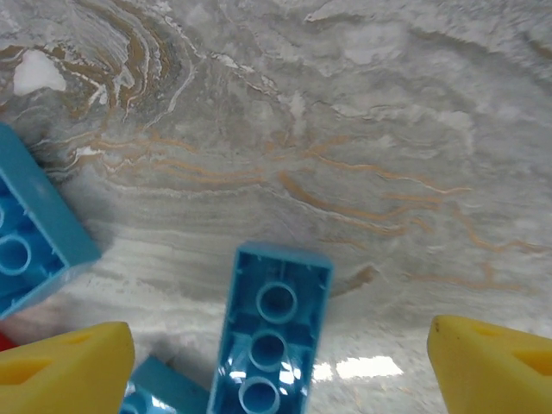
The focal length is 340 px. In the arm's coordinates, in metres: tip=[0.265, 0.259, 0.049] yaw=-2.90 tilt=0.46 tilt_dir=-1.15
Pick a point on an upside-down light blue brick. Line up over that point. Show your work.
Upside-down light blue brick: at (272, 341)
Going straight down, the gripper lands at: (284, 317)
Offset right in the image: about -0.005 m
Offset up in the image: about -0.008 m
Image right, in the arm's axes = (cos(yaw), sin(yaw)) = (cos(-2.90), sin(-2.90)) = (-0.971, -0.239)
Image up, in the arm's axes = (-sin(yaw), cos(yaw)) = (0.239, -0.971)
Move = offset right * image right + offset up * image up = -0.005 * (-0.971, -0.239) + (-0.008) * (0.239, -0.971) = (0.003, 0.009) m
Goal = tip + move = (0.265, 0.259) + (0.003, 0.009) = (0.268, 0.268) m
Length of the move = sqrt(0.003^2 + 0.009^2) = 0.009 m
Already lined up (within 0.02 m)? 0.009 < 0.02, so yes
